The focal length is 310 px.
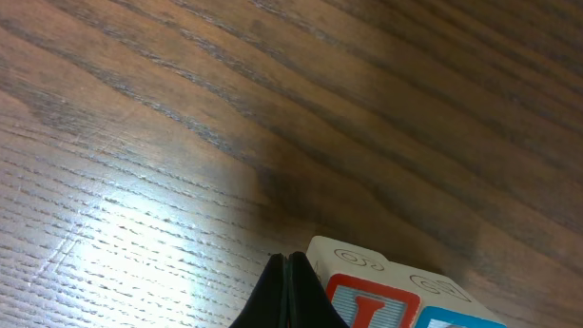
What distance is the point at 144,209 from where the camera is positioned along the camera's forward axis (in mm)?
110

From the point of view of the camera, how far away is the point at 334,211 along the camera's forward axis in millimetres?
117

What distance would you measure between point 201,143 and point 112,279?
6.1 cm

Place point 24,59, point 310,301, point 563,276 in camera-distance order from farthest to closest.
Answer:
point 563,276 → point 24,59 → point 310,301

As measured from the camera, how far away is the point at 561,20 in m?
0.118

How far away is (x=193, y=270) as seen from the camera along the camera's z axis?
0.115m

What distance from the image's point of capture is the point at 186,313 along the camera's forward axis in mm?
117

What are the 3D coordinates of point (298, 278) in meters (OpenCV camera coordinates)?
(0.002, 0.028, 0.075)

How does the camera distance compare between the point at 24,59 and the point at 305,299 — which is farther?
the point at 24,59

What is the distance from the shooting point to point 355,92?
0.113 metres

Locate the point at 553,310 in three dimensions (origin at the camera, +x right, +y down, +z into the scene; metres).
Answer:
(0.112, 0.063, 0.134)

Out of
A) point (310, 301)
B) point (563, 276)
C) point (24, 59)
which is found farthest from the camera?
point (563, 276)

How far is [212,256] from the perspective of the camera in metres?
0.115

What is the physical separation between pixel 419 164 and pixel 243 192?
6.7cm

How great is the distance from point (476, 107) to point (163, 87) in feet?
0.378

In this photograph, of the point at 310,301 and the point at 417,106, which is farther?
the point at 417,106

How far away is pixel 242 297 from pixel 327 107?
0.079 m

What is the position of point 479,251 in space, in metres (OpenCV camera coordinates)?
(0.076, 0.036, 0.126)

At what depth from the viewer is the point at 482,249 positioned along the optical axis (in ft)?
0.415

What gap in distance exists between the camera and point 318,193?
0.116 meters

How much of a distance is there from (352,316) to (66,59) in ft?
0.403

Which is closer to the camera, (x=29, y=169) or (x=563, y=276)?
(x=29, y=169)

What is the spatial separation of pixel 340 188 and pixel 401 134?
30mm
